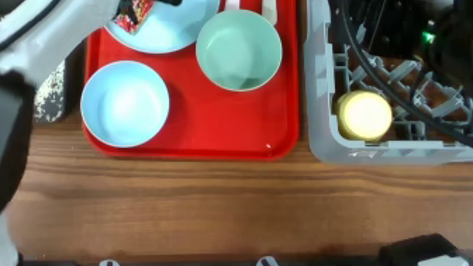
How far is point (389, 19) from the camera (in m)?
0.54
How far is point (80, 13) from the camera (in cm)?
56.3
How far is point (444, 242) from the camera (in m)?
0.70
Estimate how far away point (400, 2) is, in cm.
53.9
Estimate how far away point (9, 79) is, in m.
0.47
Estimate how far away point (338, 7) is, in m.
0.60
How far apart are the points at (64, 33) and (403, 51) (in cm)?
29.2
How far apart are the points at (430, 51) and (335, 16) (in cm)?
10.1
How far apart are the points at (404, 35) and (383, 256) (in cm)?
30.9
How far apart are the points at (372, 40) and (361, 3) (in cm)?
3.3
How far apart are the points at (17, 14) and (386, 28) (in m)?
0.31
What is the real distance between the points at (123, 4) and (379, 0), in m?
0.25
